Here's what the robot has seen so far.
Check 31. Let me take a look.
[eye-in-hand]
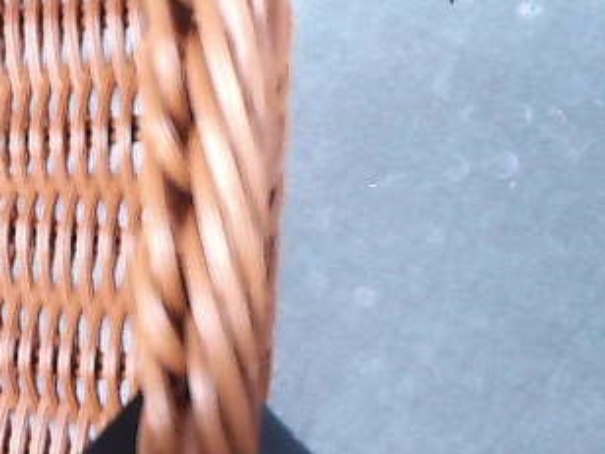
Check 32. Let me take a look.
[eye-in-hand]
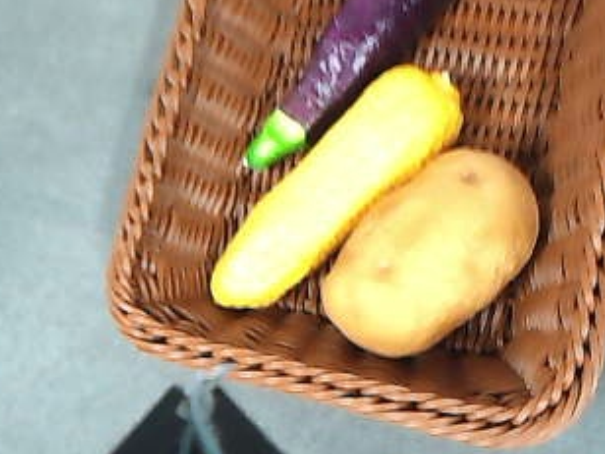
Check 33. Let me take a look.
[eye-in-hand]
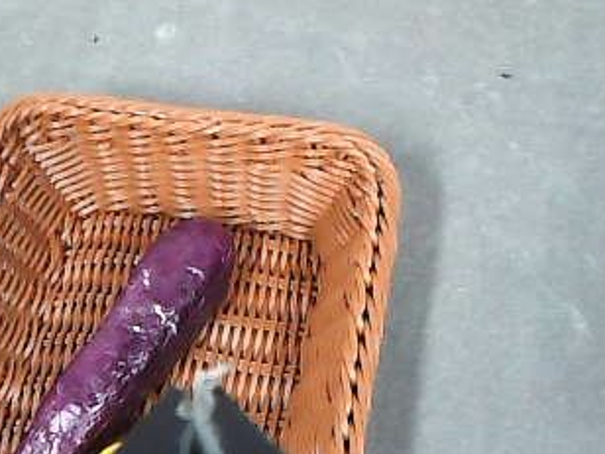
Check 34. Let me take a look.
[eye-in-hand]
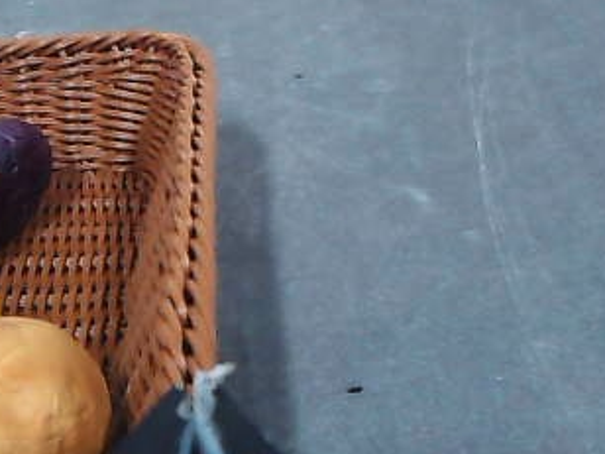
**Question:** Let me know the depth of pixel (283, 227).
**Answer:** about 36.9 cm

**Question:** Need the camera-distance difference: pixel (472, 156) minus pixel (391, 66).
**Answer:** about -8.1 cm

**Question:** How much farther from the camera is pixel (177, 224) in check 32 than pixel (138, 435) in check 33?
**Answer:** 28.1 cm

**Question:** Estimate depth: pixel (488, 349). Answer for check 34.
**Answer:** about 30.8 cm

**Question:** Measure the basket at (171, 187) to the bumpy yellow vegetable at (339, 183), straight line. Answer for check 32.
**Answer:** about 7.3 cm

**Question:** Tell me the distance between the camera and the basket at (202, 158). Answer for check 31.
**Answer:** about 9.7 cm

